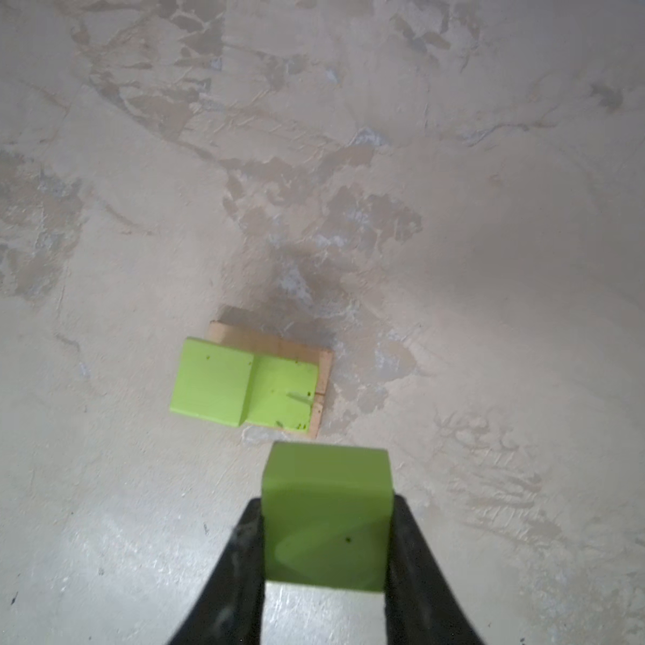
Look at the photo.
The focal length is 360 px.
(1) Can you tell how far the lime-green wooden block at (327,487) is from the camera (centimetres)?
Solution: Around 9 cm
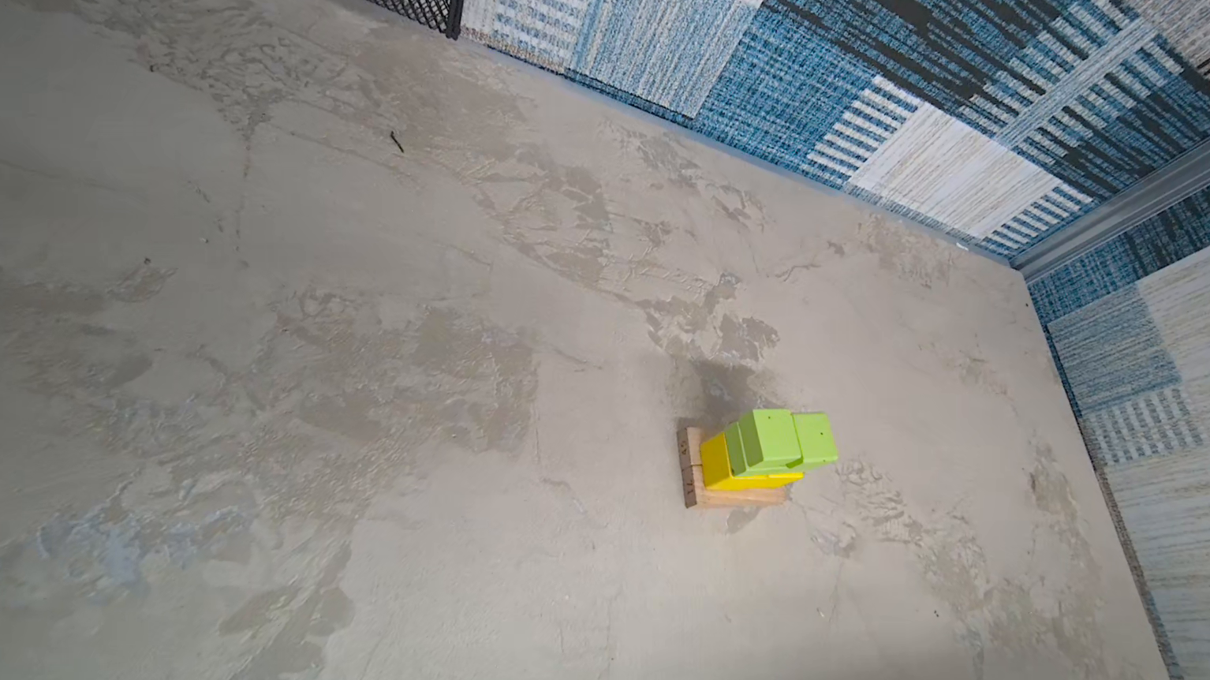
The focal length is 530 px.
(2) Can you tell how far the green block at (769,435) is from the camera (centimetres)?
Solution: Around 31 cm
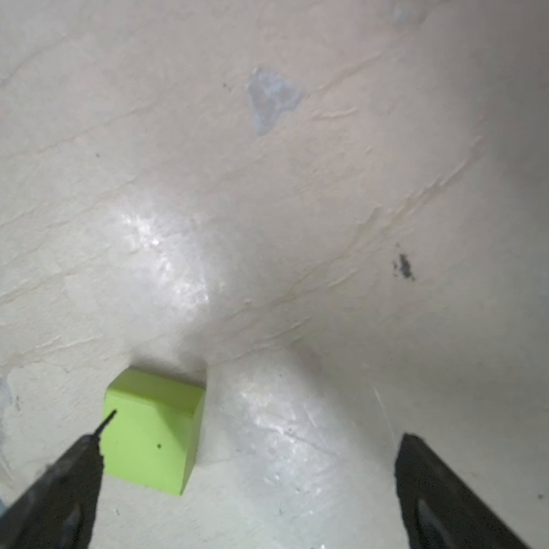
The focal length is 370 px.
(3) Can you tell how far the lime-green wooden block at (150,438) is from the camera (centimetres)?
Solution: Around 12 cm
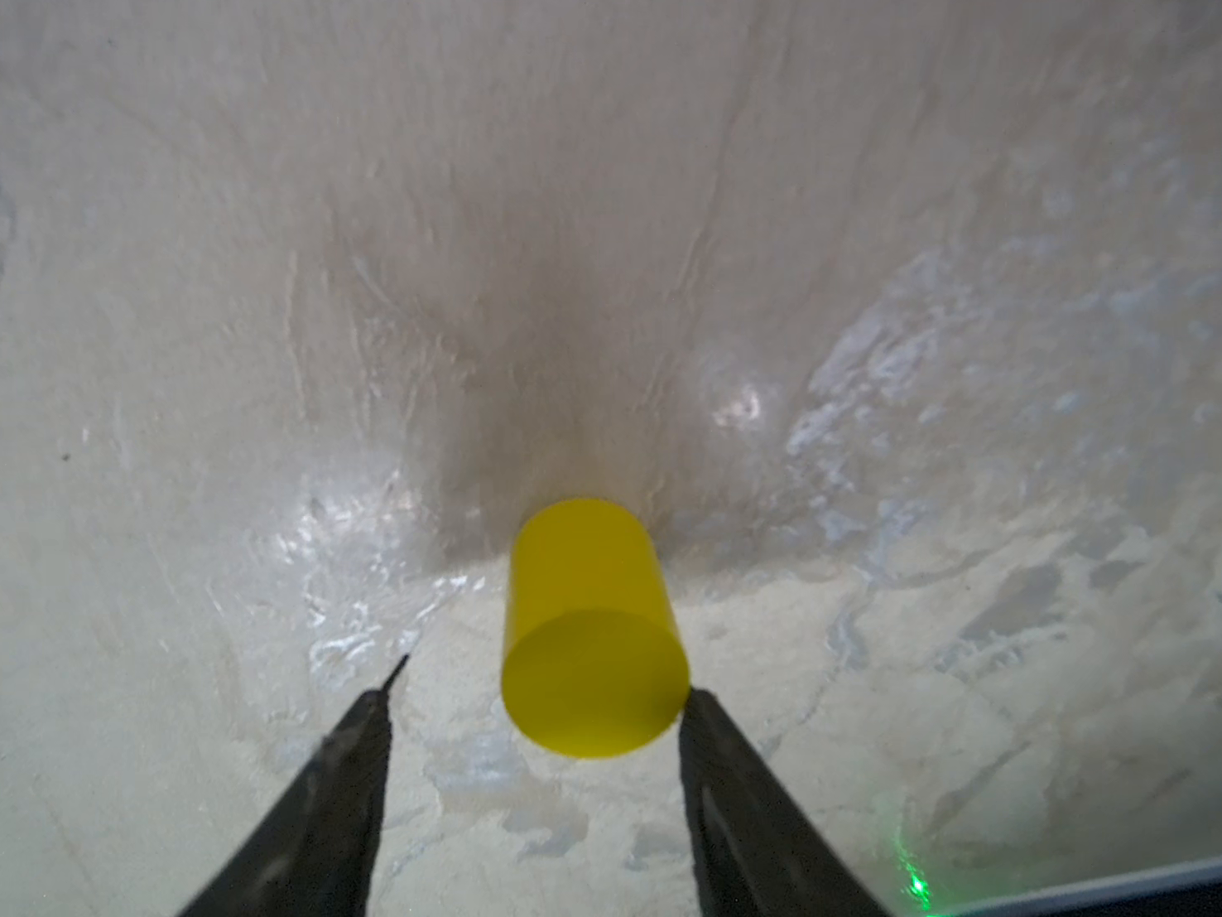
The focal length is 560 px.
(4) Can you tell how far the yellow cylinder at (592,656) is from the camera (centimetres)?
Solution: Around 9 cm
